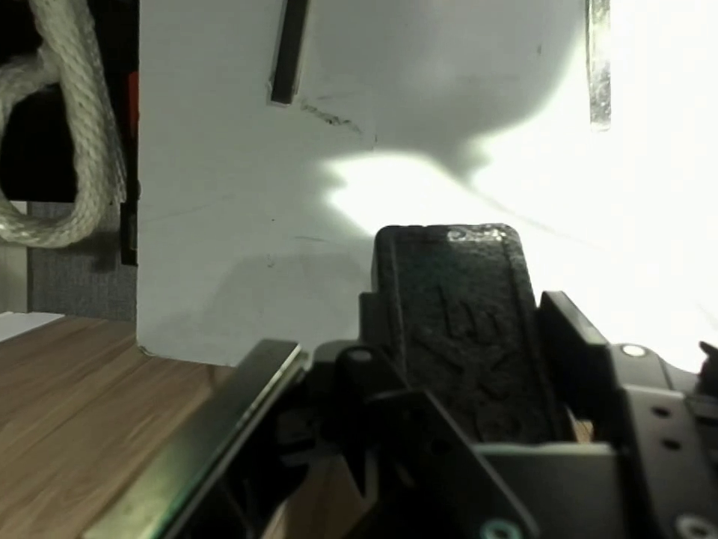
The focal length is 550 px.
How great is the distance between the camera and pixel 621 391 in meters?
0.101

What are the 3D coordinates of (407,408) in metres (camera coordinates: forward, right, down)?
(0.098, 0.009, 0.025)

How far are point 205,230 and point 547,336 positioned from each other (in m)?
0.181

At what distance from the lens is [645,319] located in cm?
25.0

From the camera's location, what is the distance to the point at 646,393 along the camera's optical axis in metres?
0.099

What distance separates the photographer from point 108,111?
11.44 inches

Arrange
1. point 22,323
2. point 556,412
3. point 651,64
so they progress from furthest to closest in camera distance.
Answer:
point 22,323 > point 651,64 > point 556,412

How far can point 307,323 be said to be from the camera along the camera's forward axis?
271 millimetres

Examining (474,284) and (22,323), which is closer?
(474,284)

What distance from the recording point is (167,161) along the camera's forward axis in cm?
27.0

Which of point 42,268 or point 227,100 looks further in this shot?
point 42,268

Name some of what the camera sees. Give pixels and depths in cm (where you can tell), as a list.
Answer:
- small white table (215,216): 27.0 cm
- thick rope (91,97)
- black eraser (454,261)

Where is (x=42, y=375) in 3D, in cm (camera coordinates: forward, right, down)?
(89.2, -50.8, 17.0)

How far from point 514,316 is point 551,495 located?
0.076m

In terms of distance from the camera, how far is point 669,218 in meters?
0.242

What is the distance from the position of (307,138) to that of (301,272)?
0.064m

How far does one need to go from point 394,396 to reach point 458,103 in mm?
178

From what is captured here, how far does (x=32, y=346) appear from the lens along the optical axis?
1.018 meters
